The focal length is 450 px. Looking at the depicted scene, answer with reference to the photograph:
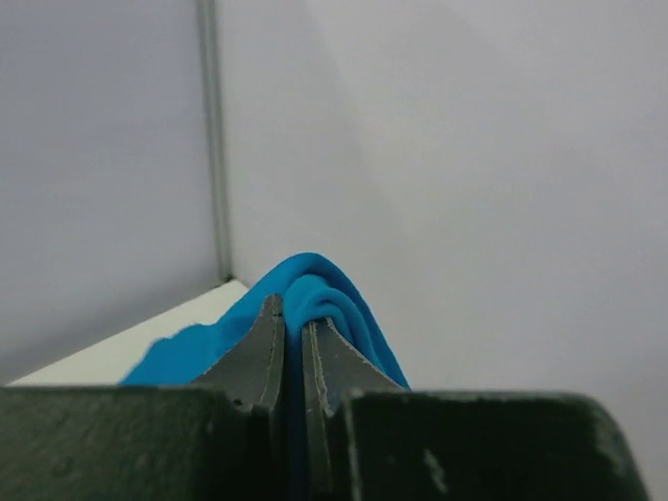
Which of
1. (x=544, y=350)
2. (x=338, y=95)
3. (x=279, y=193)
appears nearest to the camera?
(x=544, y=350)

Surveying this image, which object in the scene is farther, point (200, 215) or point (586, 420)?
point (200, 215)

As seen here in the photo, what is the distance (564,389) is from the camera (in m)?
0.572

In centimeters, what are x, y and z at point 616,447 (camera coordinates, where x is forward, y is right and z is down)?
(3.3, 2.0, 1.4)

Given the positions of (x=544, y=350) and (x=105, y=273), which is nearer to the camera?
(x=544, y=350)

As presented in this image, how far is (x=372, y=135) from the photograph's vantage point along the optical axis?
650mm

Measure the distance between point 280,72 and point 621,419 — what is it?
67.2 cm

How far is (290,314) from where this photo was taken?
0.120m

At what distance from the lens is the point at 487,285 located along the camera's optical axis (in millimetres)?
599

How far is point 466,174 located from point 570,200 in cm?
12.2

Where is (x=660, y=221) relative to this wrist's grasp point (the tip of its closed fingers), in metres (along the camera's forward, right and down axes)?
(0.293, 0.317, -0.045)

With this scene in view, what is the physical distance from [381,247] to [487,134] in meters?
0.246

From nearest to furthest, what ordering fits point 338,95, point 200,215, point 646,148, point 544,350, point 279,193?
1. point 646,148
2. point 544,350
3. point 338,95
4. point 279,193
5. point 200,215

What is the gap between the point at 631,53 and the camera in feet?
1.357

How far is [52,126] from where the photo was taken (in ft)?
2.272

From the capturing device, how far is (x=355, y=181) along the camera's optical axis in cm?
70.3

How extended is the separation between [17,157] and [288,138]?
1.436ft

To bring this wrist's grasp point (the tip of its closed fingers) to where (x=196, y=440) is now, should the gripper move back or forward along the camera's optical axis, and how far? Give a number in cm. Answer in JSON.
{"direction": "back", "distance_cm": 11.7}

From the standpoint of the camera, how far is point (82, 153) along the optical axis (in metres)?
0.746

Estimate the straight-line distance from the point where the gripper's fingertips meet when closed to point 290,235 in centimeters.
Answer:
73.2

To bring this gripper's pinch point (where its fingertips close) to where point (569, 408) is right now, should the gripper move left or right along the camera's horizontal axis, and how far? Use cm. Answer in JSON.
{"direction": "right", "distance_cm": 3.0}

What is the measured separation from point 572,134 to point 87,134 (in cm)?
71.6

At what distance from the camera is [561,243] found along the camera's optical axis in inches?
20.27

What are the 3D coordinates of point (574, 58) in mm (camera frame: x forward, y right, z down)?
(444, 228, -182)

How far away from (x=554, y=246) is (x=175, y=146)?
2.248 ft

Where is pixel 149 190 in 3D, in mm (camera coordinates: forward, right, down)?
(866, -365, -119)
